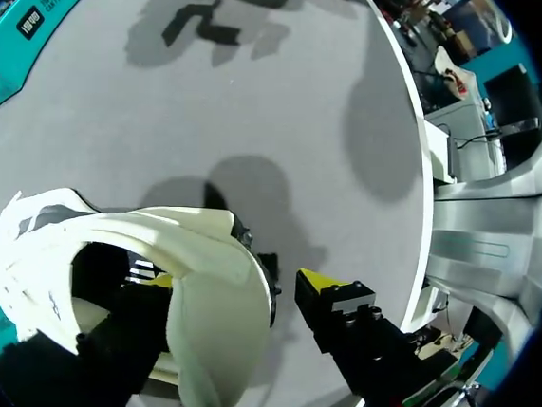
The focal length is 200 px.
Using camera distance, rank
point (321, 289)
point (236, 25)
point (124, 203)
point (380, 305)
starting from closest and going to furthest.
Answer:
point (321, 289)
point (124, 203)
point (236, 25)
point (380, 305)

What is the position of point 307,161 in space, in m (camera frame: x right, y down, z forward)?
(0.032, -0.036, 0.172)

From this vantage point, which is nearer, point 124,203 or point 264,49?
point 124,203

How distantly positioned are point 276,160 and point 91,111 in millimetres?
192

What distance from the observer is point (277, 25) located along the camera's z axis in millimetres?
167

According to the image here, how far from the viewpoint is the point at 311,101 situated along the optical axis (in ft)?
0.571

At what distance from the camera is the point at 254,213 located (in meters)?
0.161

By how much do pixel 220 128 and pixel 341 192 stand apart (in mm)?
121

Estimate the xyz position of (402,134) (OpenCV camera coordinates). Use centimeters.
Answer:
(17.2, -8.6, 20.6)

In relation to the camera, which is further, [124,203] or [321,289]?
[124,203]

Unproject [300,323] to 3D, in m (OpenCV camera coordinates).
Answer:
(0.031, 0.117, 0.171)

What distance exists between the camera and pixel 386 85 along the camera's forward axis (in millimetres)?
204

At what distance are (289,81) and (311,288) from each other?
0.178 meters

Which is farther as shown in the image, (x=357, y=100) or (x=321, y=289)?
(x=357, y=100)

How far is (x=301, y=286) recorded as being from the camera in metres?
0.103

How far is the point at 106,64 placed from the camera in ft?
0.399

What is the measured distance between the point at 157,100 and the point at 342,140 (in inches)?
6.97

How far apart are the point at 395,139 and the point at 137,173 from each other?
0.900 ft

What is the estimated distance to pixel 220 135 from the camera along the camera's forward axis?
0.154 m

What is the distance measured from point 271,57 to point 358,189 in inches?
6.24

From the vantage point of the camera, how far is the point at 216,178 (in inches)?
6.04

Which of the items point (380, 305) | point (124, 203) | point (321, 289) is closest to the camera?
point (321, 289)

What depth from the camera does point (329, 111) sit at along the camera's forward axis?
7.03 inches
